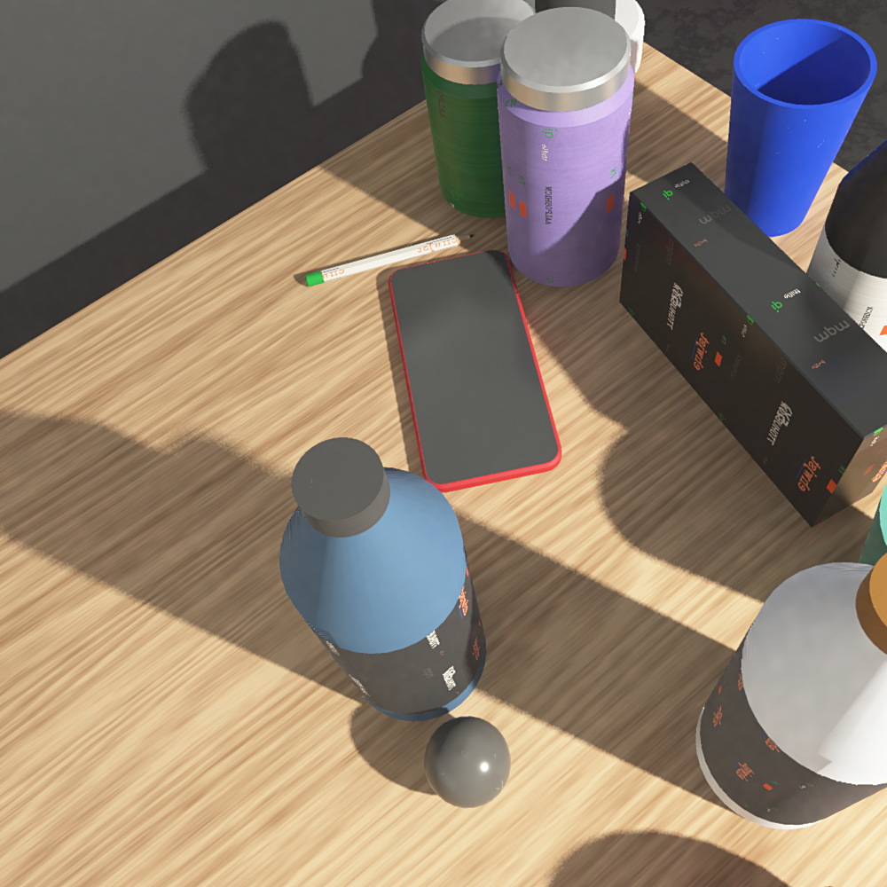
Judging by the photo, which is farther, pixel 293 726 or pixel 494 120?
pixel 494 120

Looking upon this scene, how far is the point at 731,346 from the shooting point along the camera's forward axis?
0.440 m

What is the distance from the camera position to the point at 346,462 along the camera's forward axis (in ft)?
0.939

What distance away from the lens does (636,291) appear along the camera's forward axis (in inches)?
20.03

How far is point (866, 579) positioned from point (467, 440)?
10.74 inches

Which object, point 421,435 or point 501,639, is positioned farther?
point 421,435

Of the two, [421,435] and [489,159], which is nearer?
[421,435]

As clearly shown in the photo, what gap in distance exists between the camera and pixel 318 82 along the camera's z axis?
2.561ft

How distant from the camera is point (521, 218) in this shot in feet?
1.663

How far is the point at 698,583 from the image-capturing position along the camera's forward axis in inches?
17.57

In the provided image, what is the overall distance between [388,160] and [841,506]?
0.373 m

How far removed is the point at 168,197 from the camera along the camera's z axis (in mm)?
763

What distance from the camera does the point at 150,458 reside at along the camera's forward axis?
520 millimetres

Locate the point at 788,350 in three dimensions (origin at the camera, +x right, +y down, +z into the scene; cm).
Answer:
(15.5, -4.2, 40.1)

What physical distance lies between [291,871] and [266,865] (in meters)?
0.012

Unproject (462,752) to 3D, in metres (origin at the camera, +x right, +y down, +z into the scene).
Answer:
(0.008, 0.132, 0.381)

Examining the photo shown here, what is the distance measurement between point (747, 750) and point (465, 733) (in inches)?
4.71
